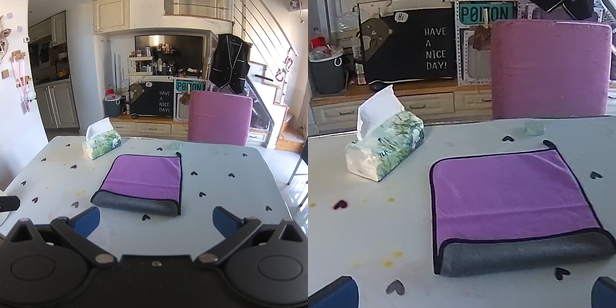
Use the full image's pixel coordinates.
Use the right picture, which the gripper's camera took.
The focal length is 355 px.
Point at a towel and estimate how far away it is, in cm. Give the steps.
Position in the image: (514, 204)
Opposite edges: (432, 220), (588, 201)
Size in pixels = sqrt((588 - 432)^2 + (220 - 201)^2) = 157 px
Real size ≈ 29.3 cm
Depth = focal length * real size / size in pixels = 355 * 29.3 / 157 = 66.3 cm
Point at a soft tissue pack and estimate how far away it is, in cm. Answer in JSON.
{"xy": [385, 147], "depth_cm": 68.5}
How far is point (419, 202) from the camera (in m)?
0.65
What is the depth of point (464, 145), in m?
0.80
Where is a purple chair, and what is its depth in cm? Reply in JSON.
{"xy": [550, 70], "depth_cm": 195.2}
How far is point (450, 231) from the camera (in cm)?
59.1
